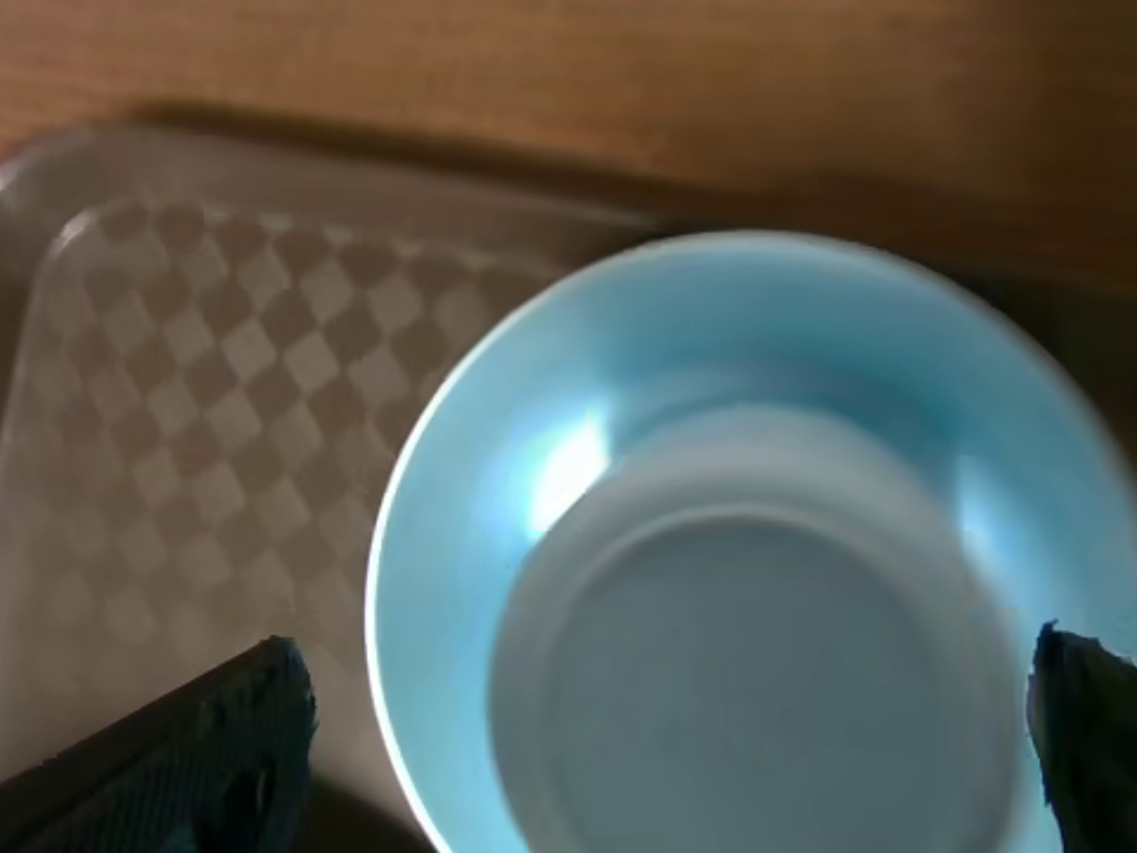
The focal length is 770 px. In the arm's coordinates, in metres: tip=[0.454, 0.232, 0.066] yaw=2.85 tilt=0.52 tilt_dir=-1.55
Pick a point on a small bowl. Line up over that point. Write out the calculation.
Small bowl: at (761, 569)
Spot straight below the gripper: (708, 614)
Gap right in the image ~ 0.010 m
Gap up in the image ~ 0.009 m
Image right, in the arm's axes = (cos(yaw), sin(yaw)) = (cos(2.85), sin(2.85)) = (-0.958, 0.287)
Image up, in the arm's axes = (-sin(yaw), cos(yaw)) = (-0.287, -0.958)
Move = gap right * image right + gap up * image up = 0.010 * (-0.958, 0.287) + 0.009 * (-0.287, -0.958) = (-0.012, -0.006) m
Target = tip + move = (0.454, 0.232) + (-0.012, -0.006) = (0.442, 0.226) m
Distance to move = sqrt((-0.012)**2 + (-0.006)**2) = 0.013 m
Lined up before moving (within 0.02 m)? 0.013 < 0.02, so yes
